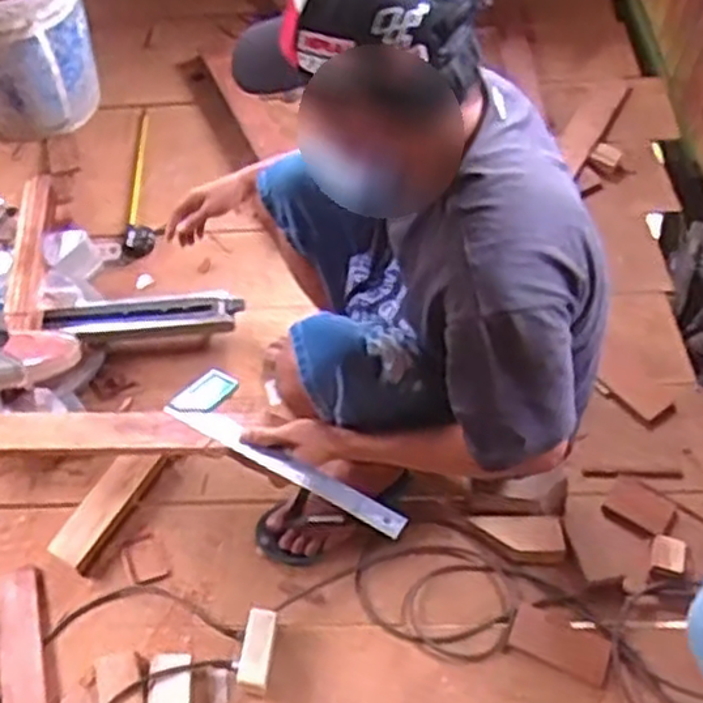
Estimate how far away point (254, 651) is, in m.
1.256
